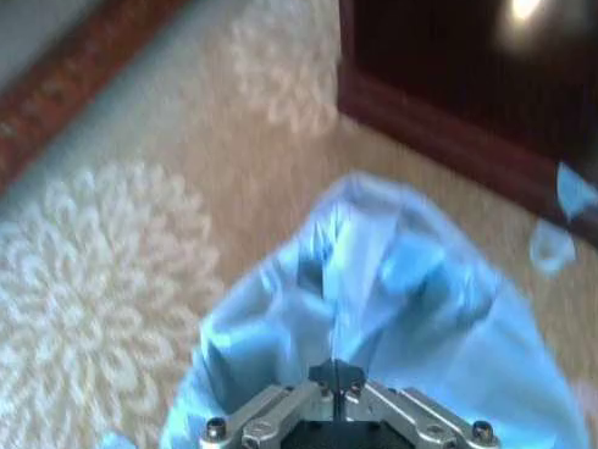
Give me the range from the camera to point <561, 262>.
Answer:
0.496m
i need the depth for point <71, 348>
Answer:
0.560m
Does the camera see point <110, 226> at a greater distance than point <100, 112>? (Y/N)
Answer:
N
